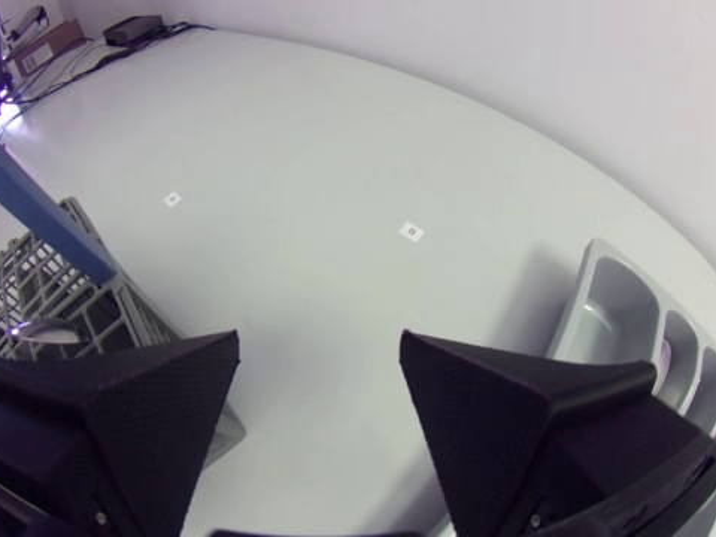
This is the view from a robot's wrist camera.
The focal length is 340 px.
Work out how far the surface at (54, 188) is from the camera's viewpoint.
I'd estimate 31 centimeters.

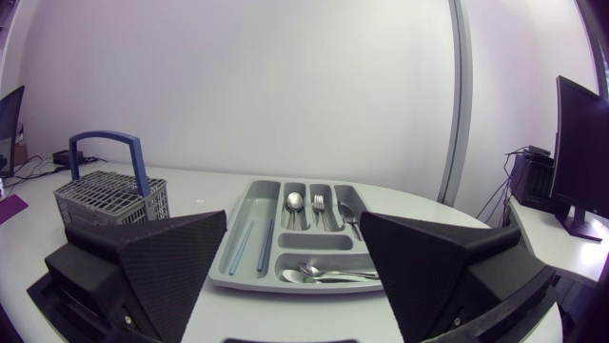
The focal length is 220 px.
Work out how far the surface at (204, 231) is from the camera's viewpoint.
I'd estimate 8 centimeters.

